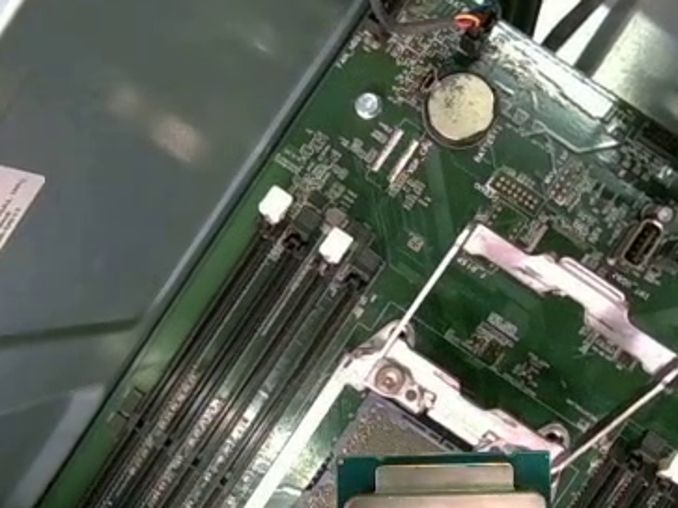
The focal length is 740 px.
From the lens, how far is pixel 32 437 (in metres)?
0.211

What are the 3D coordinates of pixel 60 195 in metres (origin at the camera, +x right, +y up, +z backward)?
(-0.049, 0.010, -0.137)

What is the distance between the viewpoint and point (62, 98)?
11.8 cm

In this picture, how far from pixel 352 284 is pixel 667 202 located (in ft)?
0.320

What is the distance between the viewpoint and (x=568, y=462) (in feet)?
0.641

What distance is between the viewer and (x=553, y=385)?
21.6 cm

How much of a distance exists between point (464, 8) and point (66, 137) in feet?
0.454

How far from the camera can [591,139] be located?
0.712 ft

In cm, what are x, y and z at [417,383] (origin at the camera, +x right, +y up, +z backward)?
(2.3, -3.8, -21.3)

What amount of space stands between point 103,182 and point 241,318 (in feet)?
0.272

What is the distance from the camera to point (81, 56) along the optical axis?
0.378 ft

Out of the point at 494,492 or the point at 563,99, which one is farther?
the point at 563,99

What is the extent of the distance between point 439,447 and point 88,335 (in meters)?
0.102

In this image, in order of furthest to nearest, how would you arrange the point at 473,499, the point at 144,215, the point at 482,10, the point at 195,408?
the point at 195,408 → the point at 482,10 → the point at 144,215 → the point at 473,499

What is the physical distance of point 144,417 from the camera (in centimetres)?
22.7

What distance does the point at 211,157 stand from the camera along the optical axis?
0.196m

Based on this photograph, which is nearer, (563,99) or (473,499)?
(473,499)
